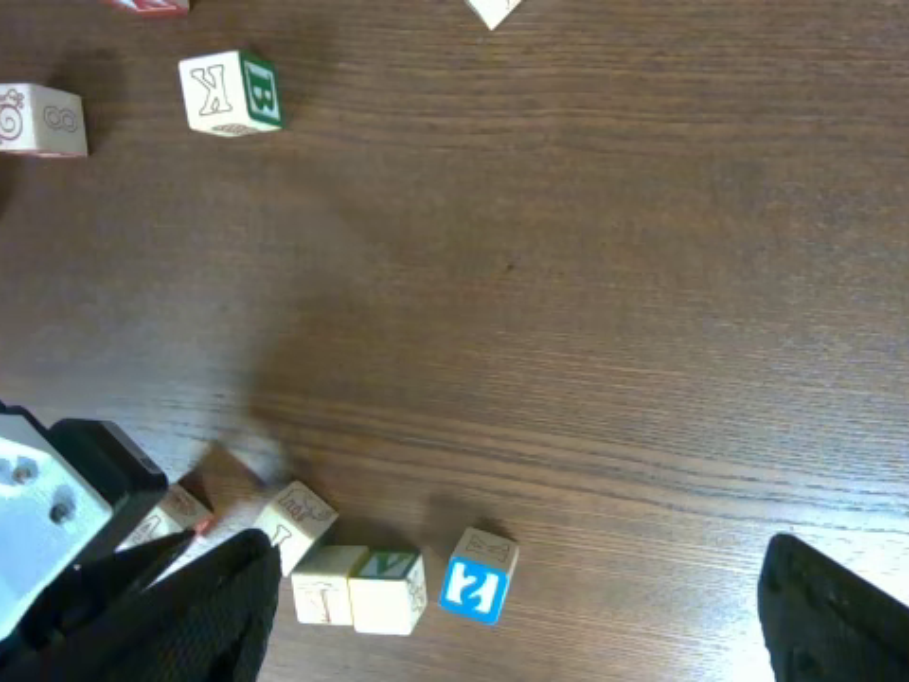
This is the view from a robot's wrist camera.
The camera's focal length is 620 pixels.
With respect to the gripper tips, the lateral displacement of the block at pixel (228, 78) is 13.0 cm left.
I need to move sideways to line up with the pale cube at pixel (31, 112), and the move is 23.6 cm left.
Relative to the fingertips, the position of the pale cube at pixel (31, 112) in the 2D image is higher.
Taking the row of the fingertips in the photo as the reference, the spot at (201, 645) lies below it.
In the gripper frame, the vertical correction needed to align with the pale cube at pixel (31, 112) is 4.9 cm up.
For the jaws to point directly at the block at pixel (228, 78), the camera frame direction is up.
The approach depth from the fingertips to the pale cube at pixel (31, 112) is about 23.9 cm.
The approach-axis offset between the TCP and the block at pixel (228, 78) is 22.5 cm.
